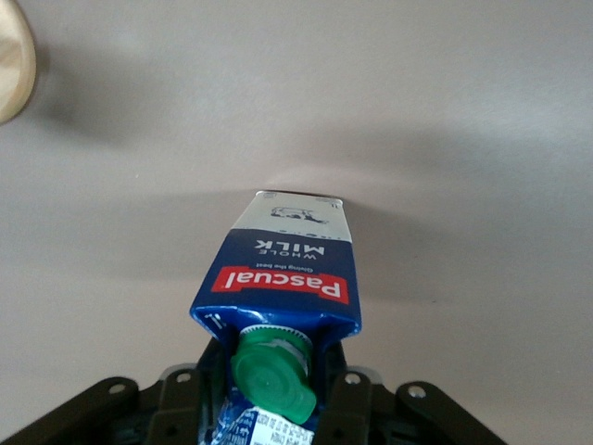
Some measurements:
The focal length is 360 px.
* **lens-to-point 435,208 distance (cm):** 32.5
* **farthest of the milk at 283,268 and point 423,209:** point 423,209
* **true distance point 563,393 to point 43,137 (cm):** 57.0
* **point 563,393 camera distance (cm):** 37.3
